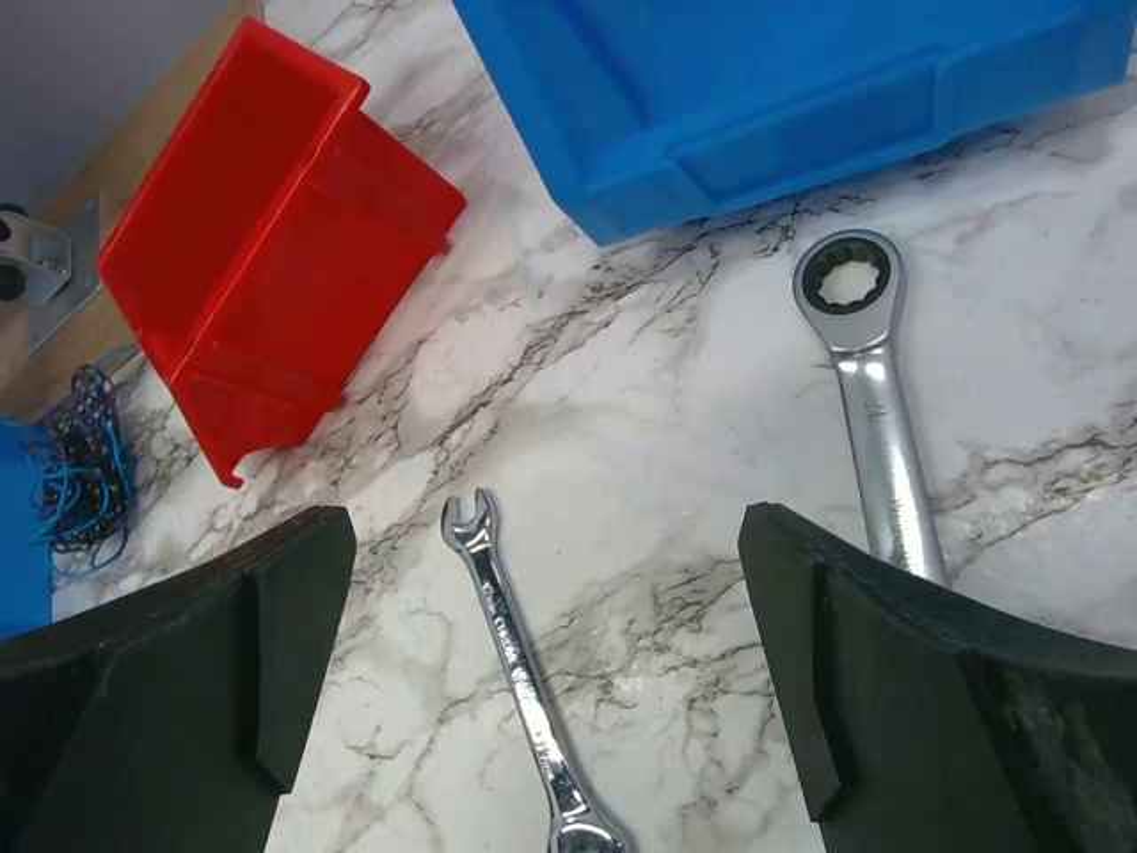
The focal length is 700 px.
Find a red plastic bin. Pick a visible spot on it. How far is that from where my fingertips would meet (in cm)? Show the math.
Where the fingertips would meet: at (544, 522), depth ≈ 14.9 cm
Red plastic bin: at (281, 223), depth ≈ 26.4 cm
Ahead = object depth - fingertip depth = 26.4 - 14.9 = 11.5 cm
Right of the fingertips ≈ -10.5 cm
Down from the fingertips ≈ -9.9 cm
Distance = √(ahead² + right² + down²) = √(11.5² + (-10.5)² + (-9.9)²) = 18.5 cm
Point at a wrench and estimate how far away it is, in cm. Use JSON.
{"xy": [574, 813], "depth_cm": 22.1}
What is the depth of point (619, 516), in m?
0.243
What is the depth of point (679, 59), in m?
0.277
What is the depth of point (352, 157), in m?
0.268
